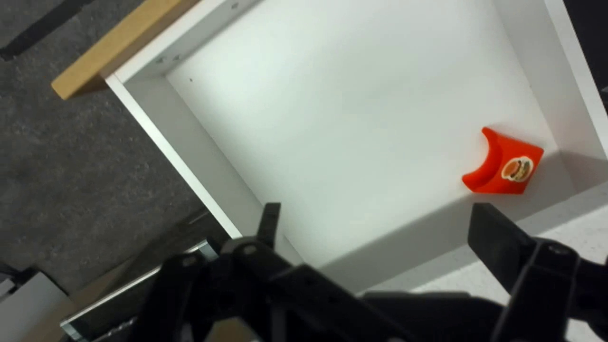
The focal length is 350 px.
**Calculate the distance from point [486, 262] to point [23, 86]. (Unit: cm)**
They're about 160.5 cm apart.

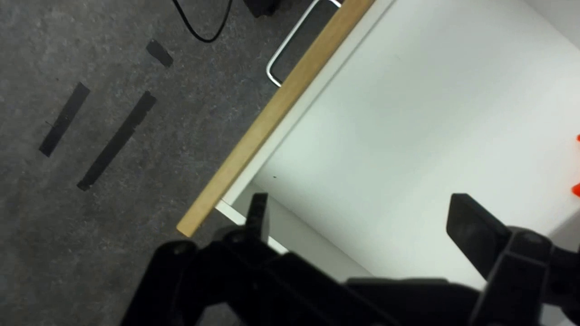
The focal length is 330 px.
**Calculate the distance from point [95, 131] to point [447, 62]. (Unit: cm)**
They're about 129.1 cm apart.

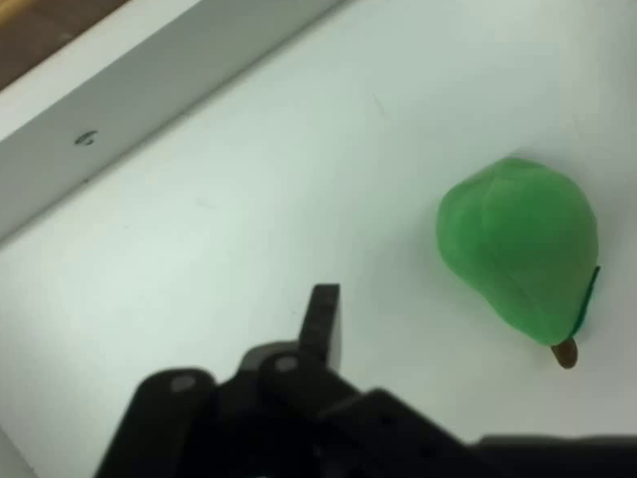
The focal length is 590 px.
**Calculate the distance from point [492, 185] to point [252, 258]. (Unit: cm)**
They're about 11.9 cm apart.

